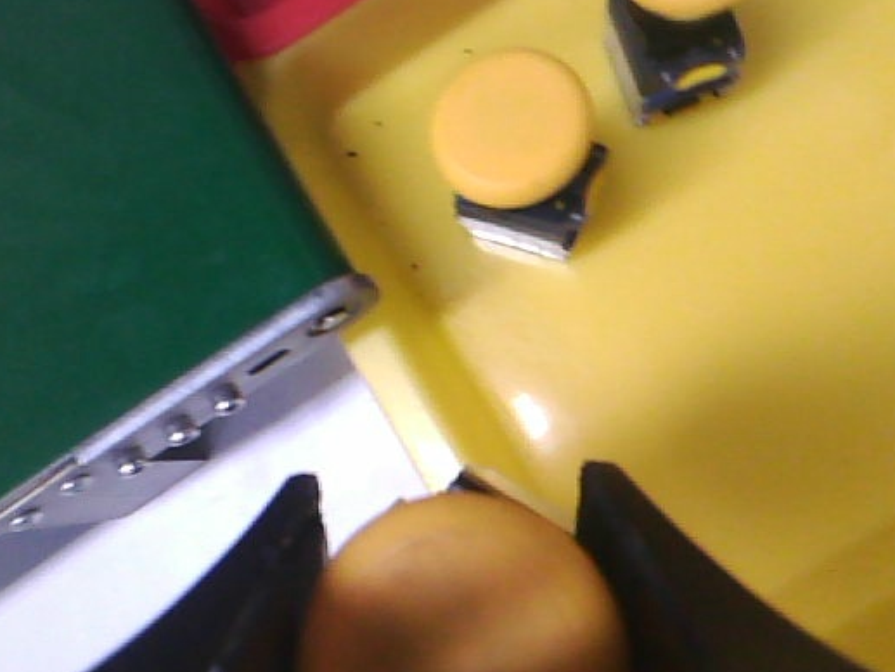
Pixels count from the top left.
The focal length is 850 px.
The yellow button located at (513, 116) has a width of 36 millimetres.
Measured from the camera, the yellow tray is 251 millimetres away.
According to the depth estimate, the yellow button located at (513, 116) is 194 millimetres from the camera.
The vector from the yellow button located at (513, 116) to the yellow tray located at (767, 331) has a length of 110 millimetres.
